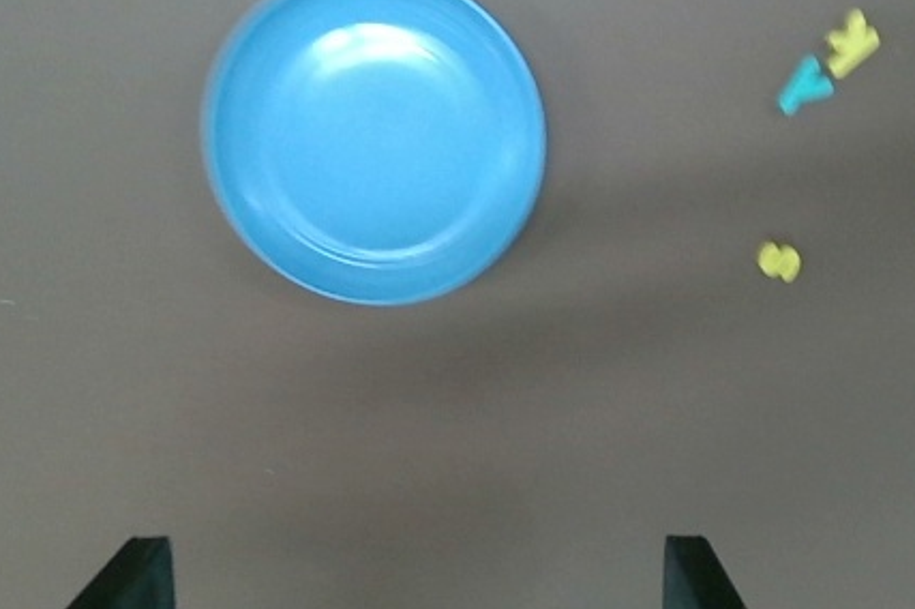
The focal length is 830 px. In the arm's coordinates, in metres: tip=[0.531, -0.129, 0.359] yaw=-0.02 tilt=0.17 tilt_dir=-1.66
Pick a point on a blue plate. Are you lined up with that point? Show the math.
Blue plate: at (373, 112)
Spot straight below the gripper: (463, 192)
Offset right in the picture ≈ -0.053 m
Offset up in the picture ≈ 0.049 m
Picture right, in the arm's axes = (cos(yaw), sin(yaw)) = (cos(-0.02), sin(-0.02)) = (1.000, -0.020)
Picture up, in the arm's axes = (-sin(yaw), cos(yaw)) = (0.020, 1.000)
Move = offset right × picture right + offset up × picture up = -0.053 × (1.000, -0.020) + 0.049 × (0.020, 1.000) = (-0.052, 0.050) m
Target = tip + move = (0.531, -0.129) + (-0.052, 0.050) = (0.479, -0.079) m
Length of the move = √((-0.052)² + 0.050²) = 0.072 m
Lined up (within 0.02 m)? 0.072 ≥ 0.02, so no
